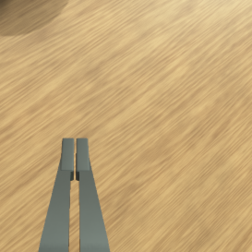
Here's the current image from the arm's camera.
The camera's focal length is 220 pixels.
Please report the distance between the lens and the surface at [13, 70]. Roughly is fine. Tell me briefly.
Around 188 millimeters.
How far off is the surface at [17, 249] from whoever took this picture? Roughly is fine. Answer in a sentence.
The depth is 217 millimeters.
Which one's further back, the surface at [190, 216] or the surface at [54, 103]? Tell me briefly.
The surface at [190, 216].
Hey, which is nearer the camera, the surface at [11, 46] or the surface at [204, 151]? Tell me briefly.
The surface at [11, 46], I think.
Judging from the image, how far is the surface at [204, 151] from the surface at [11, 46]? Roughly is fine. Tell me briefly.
Close to 261 millimeters.
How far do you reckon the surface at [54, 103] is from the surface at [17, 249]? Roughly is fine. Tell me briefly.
Looks like 149 millimeters.
